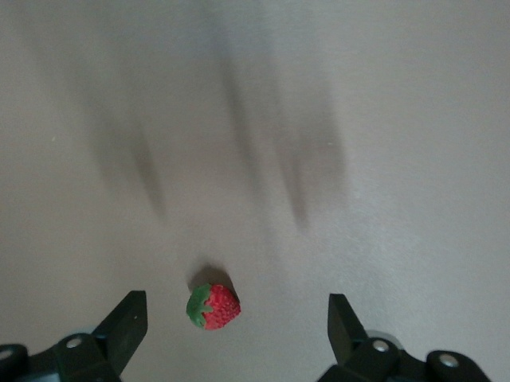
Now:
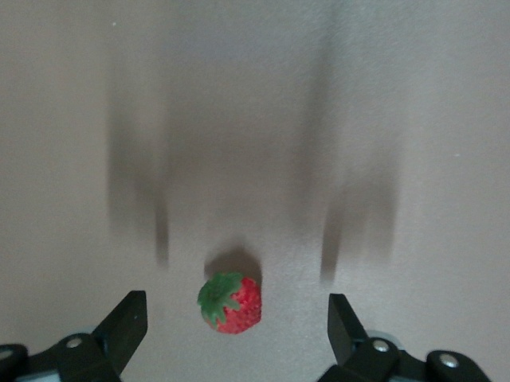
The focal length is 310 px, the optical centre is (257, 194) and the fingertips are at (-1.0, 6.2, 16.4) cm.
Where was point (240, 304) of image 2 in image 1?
[212, 306]
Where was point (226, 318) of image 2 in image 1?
[206, 320]
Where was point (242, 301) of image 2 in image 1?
[214, 303]
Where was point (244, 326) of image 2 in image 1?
[223, 321]
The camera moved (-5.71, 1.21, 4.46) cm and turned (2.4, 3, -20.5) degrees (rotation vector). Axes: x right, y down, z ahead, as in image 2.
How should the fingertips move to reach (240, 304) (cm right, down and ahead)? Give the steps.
In image 1: (212, 306)
Lens distortion: small
With the camera's turn undone = (212, 306) rotated by (-2.4, -3, 20.5) degrees = (155, 296)
Shift in x = 155 - 240 = -85 px
Pixels from centre = 155 - 257 = -102 px
Depth = (focal length × move right - pixels from centre × move ahead) / shift = (310 × (-5.71) - (-102) × 4.46) / (-85) = (-1770.1 - (-454.92)) / (-85) = -1315.18 / (-85) = 15.5 cm
Right of the camera = (x - centre x) × depth / focal length = (240 - 257) × 15.5 / 310 = -0.8 cm
Down from the camera = (y - centre y) × depth / focal length = (304 - 194) × 15.5 / 310 = 5.5 cm
From the fingertips = (right, down, depth) - fingertips = (-0.8, 5.5, 15.5) - (-1.0, 6.2, 16.4) = (0.2, -0.7, -0.9) cm
Between the fingers? yes
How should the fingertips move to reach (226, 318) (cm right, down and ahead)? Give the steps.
In image 1: (206, 320)
Lens distortion: small
With the camera's turn undone = (206, 320) rotated by (-2.4, -3, 20.5) degrees = (144, 307)
Shift in x = 144 - 226 = -82 px
Pixels from centre = 144 - 257 = -113 px
Depth = (focal length × move right - pixels from centre × move ahead) / shift = (310 × (-5.71) - (-113) × 4.46) / (-82) = (-1770.1 - (-503.98)) / (-82) = -1266.12 / (-82) = 15.4 cm
Right of the camera = (x - centre x) × depth / focal length = (226 - 257) × 15.4 / 310 = -1.5 cm
Down from the camera = (y - centre y) × depth / focal length = (318 - 194) × 15.4 / 310 = 6.2 cm
From the fingertips = (right, down, depth) - fingertips = (-1.5, 6.2, 15.4) - (-1.0, 6.2, 16.4) = (-0.5, 0.0, -1.0) cm
Between the fingers? yes
